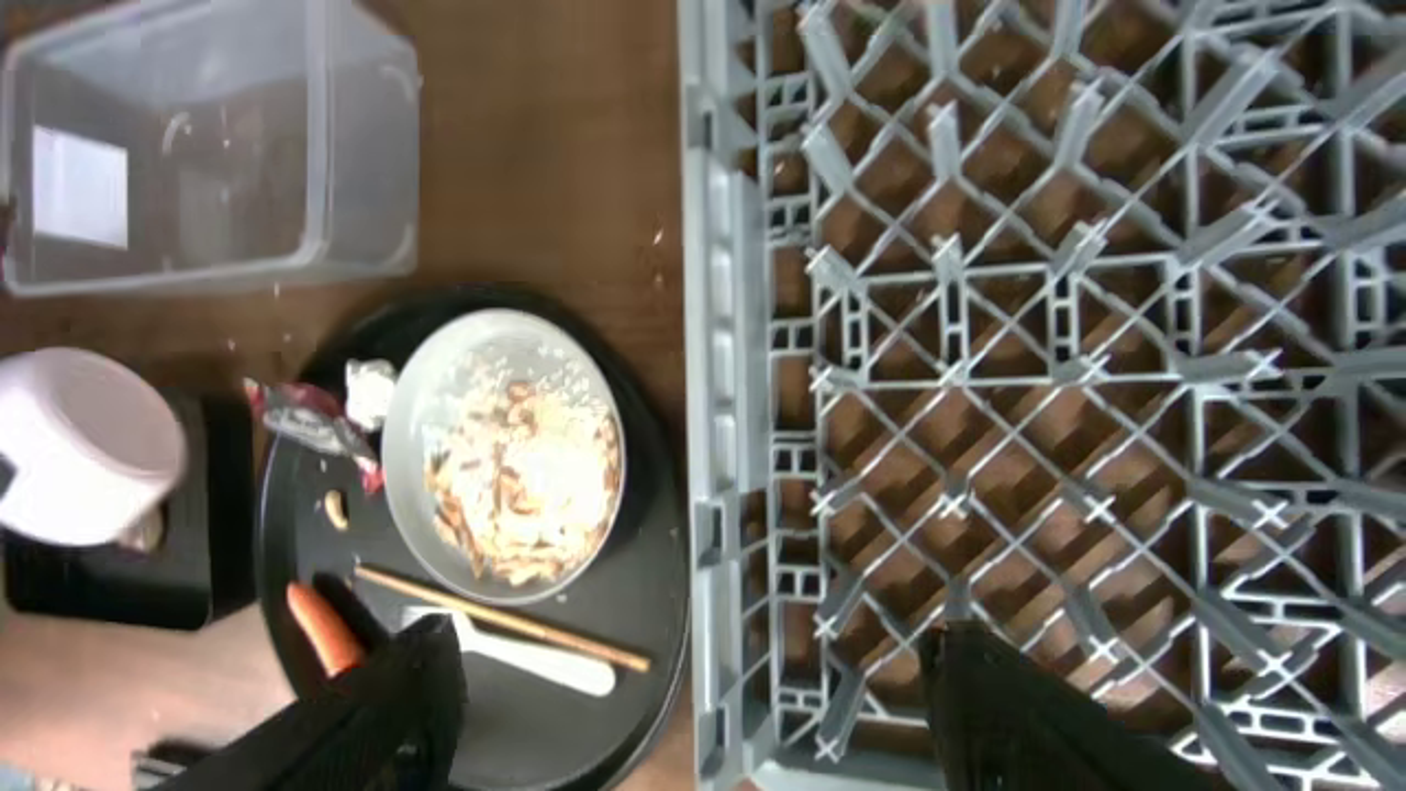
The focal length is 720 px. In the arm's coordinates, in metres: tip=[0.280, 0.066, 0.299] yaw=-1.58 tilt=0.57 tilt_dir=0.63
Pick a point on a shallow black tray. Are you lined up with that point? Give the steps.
Shallow black tray: at (550, 737)
Going straight down, the gripper lands at: (902, 473)
Error right in the image ≈ -0.221 m
Error up in the image ≈ -0.181 m
Image right, in the arm's axes = (cos(yaw), sin(yaw)) = (cos(-1.58), sin(-1.58)) = (-0.009, -1.000)
Image up, in the arm's axes = (-sin(yaw), cos(yaw)) = (1.000, -0.009)
Move = error right * image right + error up * image up = -0.221 * (-0.009, -1.000) + (-0.181) * (1.000, -0.009) = (-0.179, 0.223) m
Target = tip + move = (0.280, 0.066) + (-0.179, 0.223) = (0.101, 0.289) m
Length of the move = sqrt((-0.179)^2 + 0.223^2) = 0.286 m
Lined up (within 0.02 m)? 0.286 >= 0.02, so no
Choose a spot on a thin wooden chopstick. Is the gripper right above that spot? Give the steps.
Thin wooden chopstick: at (519, 625)
Going straight down, the gripper lands at: (902, 473)
Error right in the image ≈ -0.242 m
Error up in the image ≈ -0.109 m
Image right, in the arm's axes = (cos(yaw), sin(yaw)) = (cos(-1.58), sin(-1.58)) = (-0.009, -1.000)
Image up, in the arm's axes = (-sin(yaw), cos(yaw)) = (1.000, -0.009)
Move = error right * image right + error up * image up = -0.242 * (-0.009, -1.000) + (-0.109) * (1.000, -0.009) = (-0.107, 0.243) m
Target = tip + move = (0.280, 0.066) + (-0.107, 0.243) = (0.173, 0.309) m
Length of the move = sqrt((-0.107)^2 + 0.243^2) = 0.266 m
Lined up (within 0.02 m)? 0.266 >= 0.02, so no
